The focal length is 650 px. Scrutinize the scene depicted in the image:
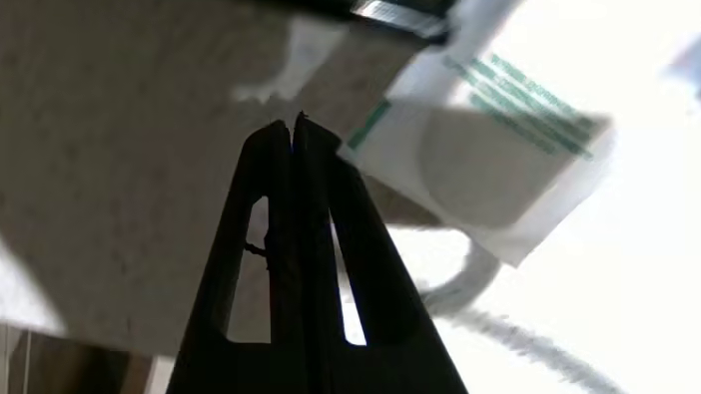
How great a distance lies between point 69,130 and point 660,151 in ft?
0.450

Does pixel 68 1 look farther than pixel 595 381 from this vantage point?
No

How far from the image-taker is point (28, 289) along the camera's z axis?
17.3 centimetres

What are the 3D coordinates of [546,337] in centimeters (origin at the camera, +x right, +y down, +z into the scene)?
(5.4, 3.9, 19.6)

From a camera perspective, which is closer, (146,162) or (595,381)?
(146,162)

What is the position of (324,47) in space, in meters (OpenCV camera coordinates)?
(-0.006, -0.032, 0.141)

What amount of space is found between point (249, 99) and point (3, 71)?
58mm

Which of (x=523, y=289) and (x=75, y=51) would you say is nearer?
(x=75, y=51)

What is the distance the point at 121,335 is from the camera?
18.4cm

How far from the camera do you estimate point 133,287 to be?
0.175 metres

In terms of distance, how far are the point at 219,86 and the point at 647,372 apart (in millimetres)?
147

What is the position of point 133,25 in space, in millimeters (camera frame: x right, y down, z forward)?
(-48, -38, 136)

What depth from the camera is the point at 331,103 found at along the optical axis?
0.486 ft

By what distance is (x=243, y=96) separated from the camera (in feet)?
0.484

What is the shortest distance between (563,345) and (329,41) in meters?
0.114

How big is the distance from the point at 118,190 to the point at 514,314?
4.49 inches

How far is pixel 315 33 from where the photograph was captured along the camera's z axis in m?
0.139

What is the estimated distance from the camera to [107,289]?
6.89 inches

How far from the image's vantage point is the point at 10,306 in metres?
0.176

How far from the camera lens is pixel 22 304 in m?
0.176

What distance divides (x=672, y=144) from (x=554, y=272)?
0.044m
